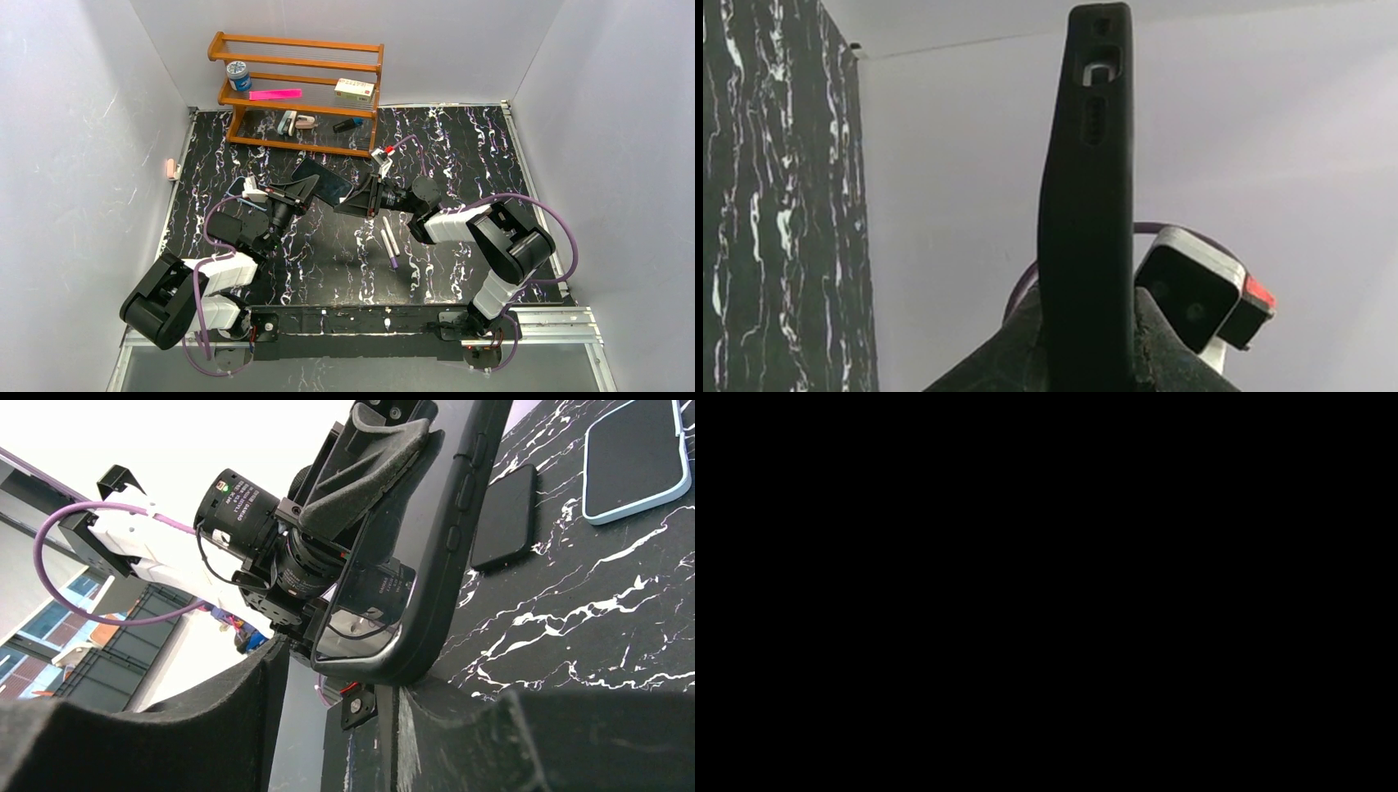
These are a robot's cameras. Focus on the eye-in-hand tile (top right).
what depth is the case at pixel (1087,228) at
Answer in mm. About 93mm.
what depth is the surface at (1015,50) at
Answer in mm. About 925mm.
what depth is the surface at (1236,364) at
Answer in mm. About 776mm.
